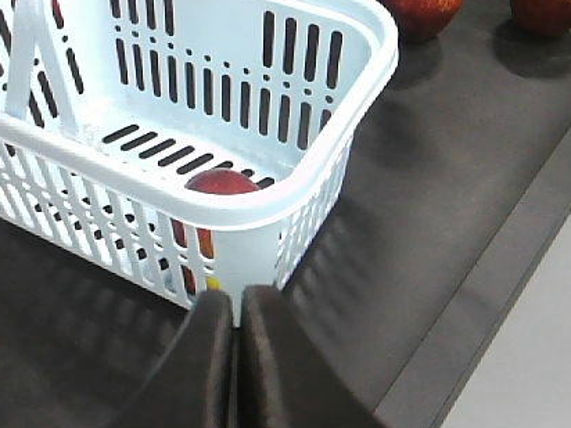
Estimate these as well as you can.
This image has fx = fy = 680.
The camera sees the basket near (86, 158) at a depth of 321 millimetres.
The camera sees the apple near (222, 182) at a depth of 411 millimetres.
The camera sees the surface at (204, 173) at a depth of 420 millimetres.
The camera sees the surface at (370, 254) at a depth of 475 millimetres.
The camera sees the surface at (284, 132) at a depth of 529 millimetres.
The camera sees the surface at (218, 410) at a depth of 82 millimetres.
